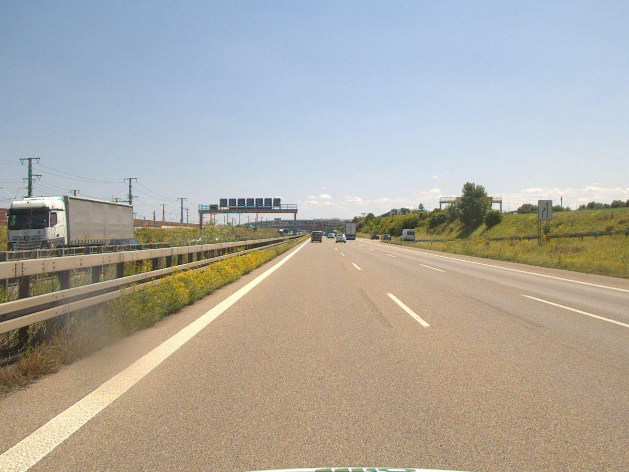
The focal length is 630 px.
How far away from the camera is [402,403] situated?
575 centimetres

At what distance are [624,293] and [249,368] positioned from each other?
45.5 ft

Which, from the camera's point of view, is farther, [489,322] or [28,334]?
[489,322]

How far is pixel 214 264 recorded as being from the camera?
18.9 meters

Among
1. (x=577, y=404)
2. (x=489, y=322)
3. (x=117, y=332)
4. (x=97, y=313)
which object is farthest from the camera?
(x=489, y=322)

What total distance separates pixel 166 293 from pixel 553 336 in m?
6.73

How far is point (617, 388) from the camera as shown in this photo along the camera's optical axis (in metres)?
6.33

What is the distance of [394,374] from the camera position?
22.8 ft

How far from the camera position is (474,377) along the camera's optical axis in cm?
682

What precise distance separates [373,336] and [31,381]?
15.9ft

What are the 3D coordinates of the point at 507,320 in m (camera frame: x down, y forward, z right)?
(1.49, 11.66, 3.58)

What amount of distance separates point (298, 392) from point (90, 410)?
6.25 ft

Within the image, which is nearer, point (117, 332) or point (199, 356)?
point (199, 356)

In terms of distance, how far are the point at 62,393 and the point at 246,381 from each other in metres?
1.75

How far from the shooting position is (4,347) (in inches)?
335

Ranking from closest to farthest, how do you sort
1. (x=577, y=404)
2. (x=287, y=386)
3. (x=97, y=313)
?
(x=577, y=404) < (x=287, y=386) < (x=97, y=313)

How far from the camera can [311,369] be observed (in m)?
7.20

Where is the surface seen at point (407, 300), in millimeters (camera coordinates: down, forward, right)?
(1448, 14862, 2188)

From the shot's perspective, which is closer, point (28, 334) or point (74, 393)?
point (74, 393)

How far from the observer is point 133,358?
7743 mm

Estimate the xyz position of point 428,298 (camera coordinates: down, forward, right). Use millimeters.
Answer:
(1443, 15337, 2760)

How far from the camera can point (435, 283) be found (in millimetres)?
20477

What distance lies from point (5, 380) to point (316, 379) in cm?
310
